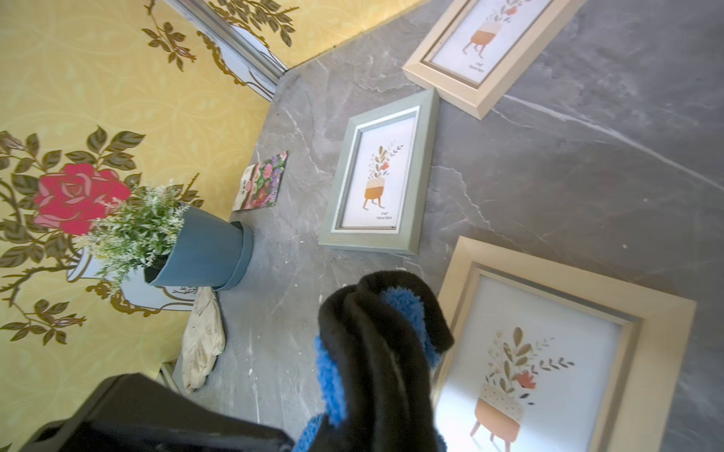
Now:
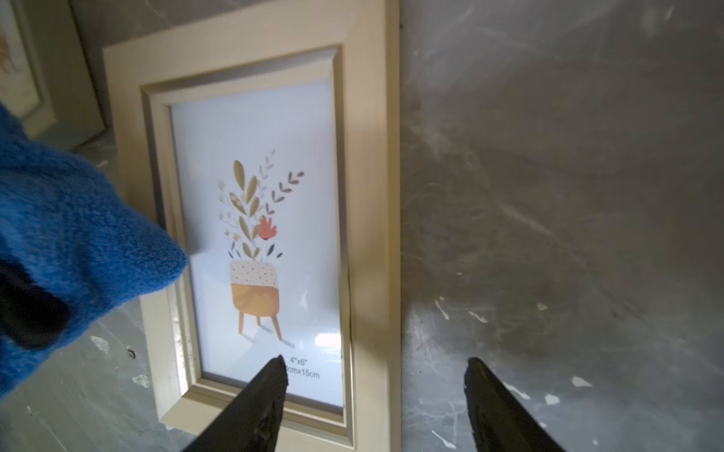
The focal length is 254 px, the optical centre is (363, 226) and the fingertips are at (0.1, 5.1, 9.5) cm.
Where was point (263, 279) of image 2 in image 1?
[508, 410]
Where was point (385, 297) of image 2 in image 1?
out of view
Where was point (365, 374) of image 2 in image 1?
out of view
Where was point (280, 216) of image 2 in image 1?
[542, 378]
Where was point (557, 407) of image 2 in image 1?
out of view
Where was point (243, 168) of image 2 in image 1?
[522, 334]
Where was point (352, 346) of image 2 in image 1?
out of view
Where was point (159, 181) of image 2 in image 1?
[461, 308]
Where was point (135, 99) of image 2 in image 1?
[467, 264]
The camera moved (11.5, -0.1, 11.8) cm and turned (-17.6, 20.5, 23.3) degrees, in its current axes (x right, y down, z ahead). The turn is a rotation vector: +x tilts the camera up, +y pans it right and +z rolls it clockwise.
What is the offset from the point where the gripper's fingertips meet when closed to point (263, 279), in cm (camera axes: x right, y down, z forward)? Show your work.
Same point in image 1: (508, 410)
Lens distortion: small
With the camera's turn undone = (508, 410) rotated by (17.6, -20.5, -23.3) degrees = (427, 259)
Shift in x = 427 - 263 = 164 px
Pixels from centre = 427 - 363 = 64 px
Depth = (focal length * move right - pixels from centre * move ahead) / shift = (254 * 11.5 - 64 * 11.8) / 164 = (2921 - 755.2) / 164 = 2165.8 / 164 = 13.2 cm
Right of the camera: about -5.3 cm
Down from the camera: about 2.6 cm
From the fingertips = (right, down, depth) - fingertips = (-5.3, 2.6, 13.2) - (0.1, 5.1, 9.5) = (-5.4, -2.5, 3.7) cm
Is that point where the fingertips would close? no
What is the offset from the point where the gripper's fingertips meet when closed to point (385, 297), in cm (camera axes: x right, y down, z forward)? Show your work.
Same point in image 1: out of view, so can't triangulate
Estimated depth: about 11.0 cm
Right of the camera: about 0.9 cm
Down from the camera: about 2.9 cm
From the fingertips = (right, down, depth) - fingertips = (0.9, 2.9, 11.0) - (0.1, 5.1, 9.5) = (0.8, -2.2, 1.5) cm
Is that point where the fingertips would close? no
